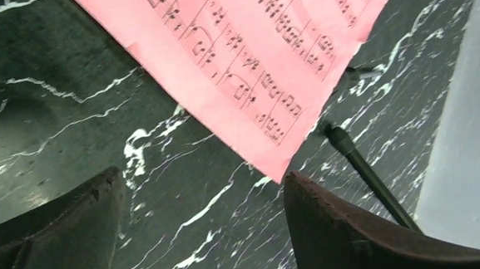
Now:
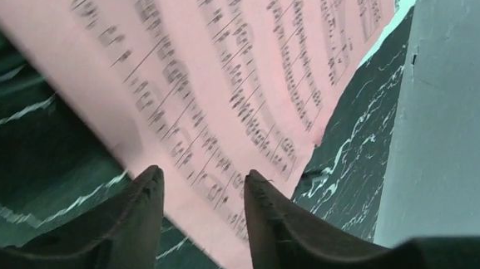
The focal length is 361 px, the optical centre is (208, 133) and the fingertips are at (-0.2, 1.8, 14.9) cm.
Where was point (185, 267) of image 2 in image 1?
[225, 154]
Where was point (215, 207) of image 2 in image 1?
[242, 107]
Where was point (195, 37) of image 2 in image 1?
out of view
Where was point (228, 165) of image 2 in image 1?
[256, 65]
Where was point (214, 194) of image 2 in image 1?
[241, 94]
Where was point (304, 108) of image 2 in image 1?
[346, 1]
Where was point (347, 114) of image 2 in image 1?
[408, 3]
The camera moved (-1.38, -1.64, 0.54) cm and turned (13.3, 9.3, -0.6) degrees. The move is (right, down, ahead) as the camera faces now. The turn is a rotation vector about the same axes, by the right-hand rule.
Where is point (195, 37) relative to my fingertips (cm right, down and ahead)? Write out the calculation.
Same point in image 1: out of view, so can't triangulate
Depth by eye ≈ 16.9 cm
Right of the camera = (x - centre x) · depth / focal length = (195 - 208) · 16.9 / 361 = -0.6 cm
Down from the camera = (y - centre y) · depth / focal length = (37 - 133) · 16.9 / 361 = -4.5 cm
Offset = (right, down, depth) - fingertips = (-0.6, -4.5, 16.9) - (-0.2, 1.8, 14.9) = (-0.4, -6.3, 2.0) cm
Between the fingers? no
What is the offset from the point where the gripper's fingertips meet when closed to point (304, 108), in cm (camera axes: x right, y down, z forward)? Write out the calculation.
Same point in image 1: (346, 1)
Lens distortion: too large to triangulate
Depth by eye ≈ 26.7 cm
Right of the camera = (x - centre x) · depth / focal length = (304 - 208) · 26.7 / 361 = 7.1 cm
Down from the camera = (y - centre y) · depth / focal length = (108 - 133) · 26.7 / 361 = -1.8 cm
Offset = (right, down, depth) - fingertips = (7.1, -1.8, 26.7) - (-0.2, 1.8, 14.9) = (7.3, -3.6, 11.8) cm
Between the fingers? no
